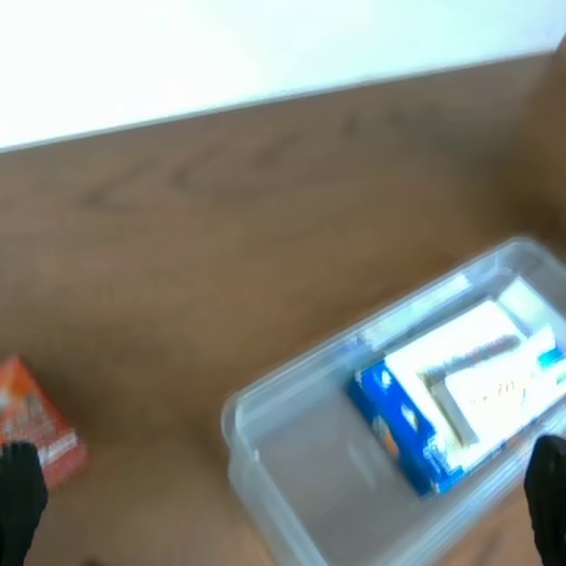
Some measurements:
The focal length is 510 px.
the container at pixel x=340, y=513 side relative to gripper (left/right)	Right
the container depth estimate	37.4 centimetres
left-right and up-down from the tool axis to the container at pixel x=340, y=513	Right 5.0 centimetres and down 24.4 centimetres
